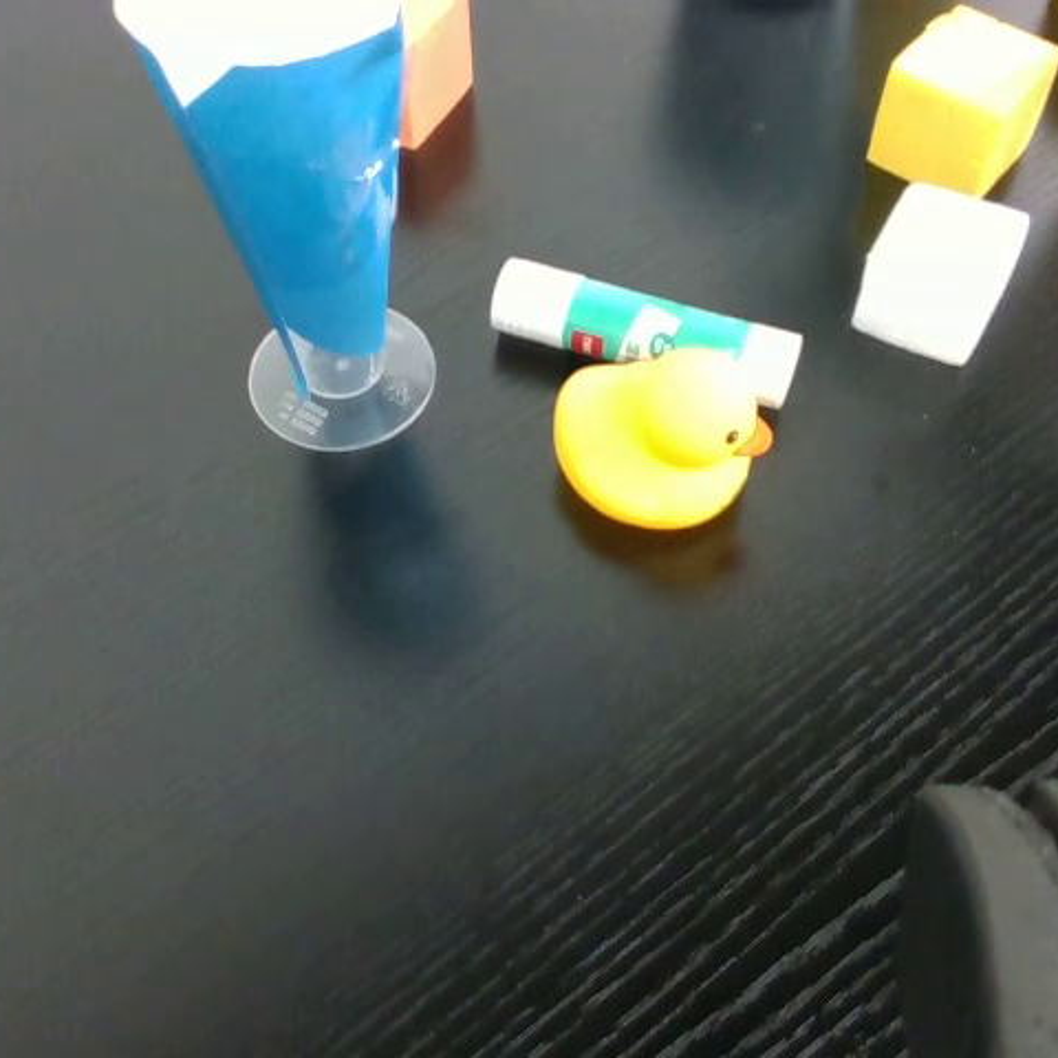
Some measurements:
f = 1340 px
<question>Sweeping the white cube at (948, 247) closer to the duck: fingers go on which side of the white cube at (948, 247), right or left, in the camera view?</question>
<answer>Right</answer>
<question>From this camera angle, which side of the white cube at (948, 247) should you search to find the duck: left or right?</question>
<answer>Left</answer>
